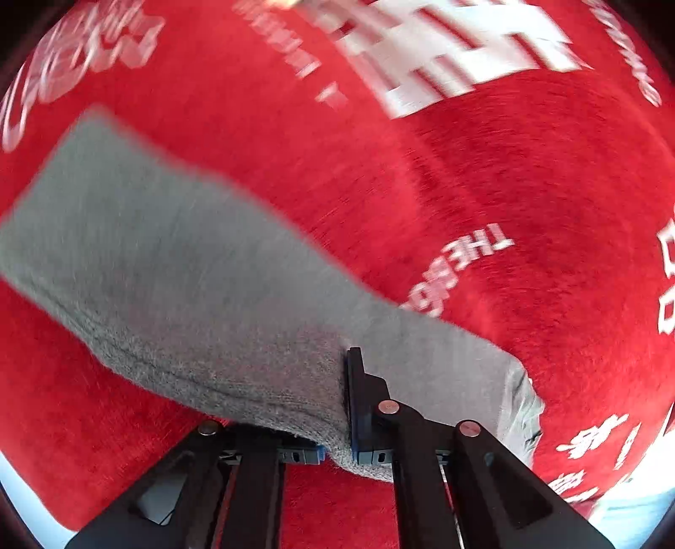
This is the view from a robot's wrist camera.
In this image, the depth of the spot at 519,296 is roughly 24.9 cm.
The picture puts the spot at 286,417 at a depth of 7.0 cm.
The camera sees the spot at 364,153 at a depth of 18.5 cm.
In the depth comparison of the spot at 465,490 and the spot at 356,368, the closer one is the spot at 465,490.
The spot at 335,149 is at a depth of 17.4 cm.
